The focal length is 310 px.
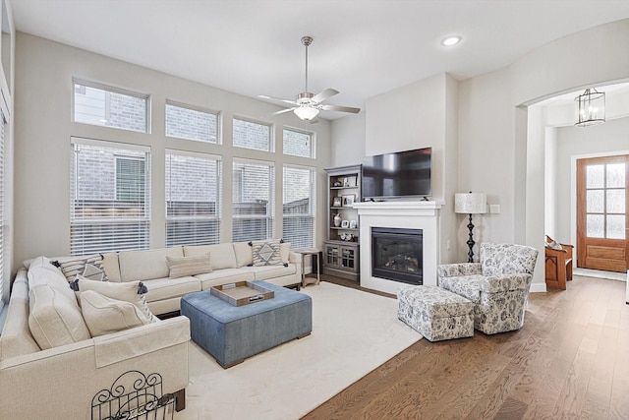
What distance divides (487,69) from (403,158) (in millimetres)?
1748

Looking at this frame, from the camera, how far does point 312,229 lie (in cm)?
656

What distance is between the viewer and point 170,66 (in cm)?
432

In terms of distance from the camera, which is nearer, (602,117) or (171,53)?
(171,53)

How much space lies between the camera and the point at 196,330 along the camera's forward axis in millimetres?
3051

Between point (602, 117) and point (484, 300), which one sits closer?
point (484, 300)

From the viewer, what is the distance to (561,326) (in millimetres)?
3562

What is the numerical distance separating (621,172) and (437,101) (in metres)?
4.51

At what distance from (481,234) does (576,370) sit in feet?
7.92

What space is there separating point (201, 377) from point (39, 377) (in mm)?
1174

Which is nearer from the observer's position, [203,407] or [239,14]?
[203,407]

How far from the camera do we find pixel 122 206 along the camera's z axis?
4.20 m

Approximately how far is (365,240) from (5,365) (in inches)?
186

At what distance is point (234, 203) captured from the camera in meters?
5.35

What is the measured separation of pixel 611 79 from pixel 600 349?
2.94 m

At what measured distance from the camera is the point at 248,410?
211cm

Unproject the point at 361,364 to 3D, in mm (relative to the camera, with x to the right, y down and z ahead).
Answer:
(417, 1379, 2740)

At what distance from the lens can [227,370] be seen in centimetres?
264

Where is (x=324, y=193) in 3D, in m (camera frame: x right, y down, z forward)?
(0.23, -0.37, 6.76)

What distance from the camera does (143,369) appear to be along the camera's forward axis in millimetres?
1944

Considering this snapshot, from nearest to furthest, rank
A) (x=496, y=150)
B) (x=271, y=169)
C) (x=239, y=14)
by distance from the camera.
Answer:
(x=239, y=14) < (x=496, y=150) < (x=271, y=169)

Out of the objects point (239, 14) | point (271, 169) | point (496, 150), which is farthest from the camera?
point (271, 169)

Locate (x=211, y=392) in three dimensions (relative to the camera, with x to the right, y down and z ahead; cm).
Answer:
(-77, 138, 231)
